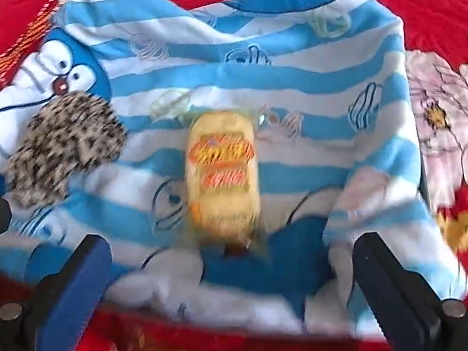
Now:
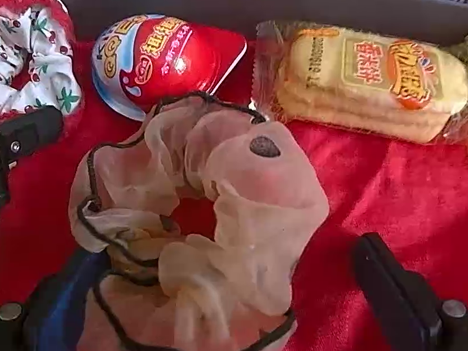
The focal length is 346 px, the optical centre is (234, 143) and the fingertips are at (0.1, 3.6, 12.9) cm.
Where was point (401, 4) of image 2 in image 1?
[252, 339]
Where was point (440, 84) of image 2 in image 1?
out of view
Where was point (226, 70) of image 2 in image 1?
out of view
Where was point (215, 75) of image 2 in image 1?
out of view
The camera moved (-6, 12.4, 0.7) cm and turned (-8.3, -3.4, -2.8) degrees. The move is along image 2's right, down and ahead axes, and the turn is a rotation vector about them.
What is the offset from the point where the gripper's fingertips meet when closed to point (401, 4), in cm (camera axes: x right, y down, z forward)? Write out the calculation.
Match in image 1: (252, 339)
Lens distortion: too large to triangulate
Depth by eye ≈ 13.0 cm
Right of the camera ≈ 7.3 cm
Down from the camera ≈ -6.1 cm
Offset = (right, down, depth) - fingertips = (7.3, -6.1, 13.0) - (0.1, 3.6, 12.9) = (7.2, -9.7, 0.1) cm
Between the fingers? no
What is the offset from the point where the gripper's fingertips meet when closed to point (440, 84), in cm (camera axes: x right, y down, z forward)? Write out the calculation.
Match in image 1: out of view, so can't triangulate
Depth by eye ≈ 11.6 cm
Right of the camera ≈ 8.0 cm
Down from the camera ≈ -2.3 cm
Offset = (right, down, depth) - fingertips = (8.0, -2.3, 11.6) - (0.1, 3.6, 12.9) = (7.9, -5.9, -1.3) cm
Between the fingers? no
